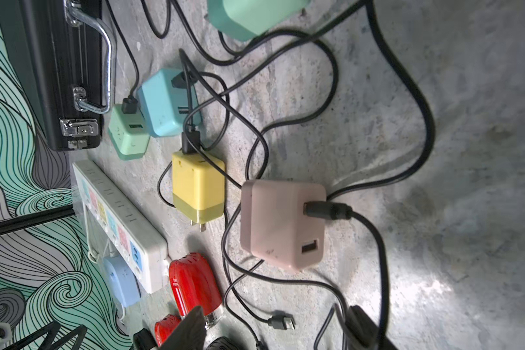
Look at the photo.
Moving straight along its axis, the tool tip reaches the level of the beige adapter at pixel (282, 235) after 26 mm.
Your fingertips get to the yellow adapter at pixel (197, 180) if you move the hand 55 mm left, 24 mm up and 85 mm forward.
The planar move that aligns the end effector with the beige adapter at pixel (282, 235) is 5 mm right and 22 mm up.
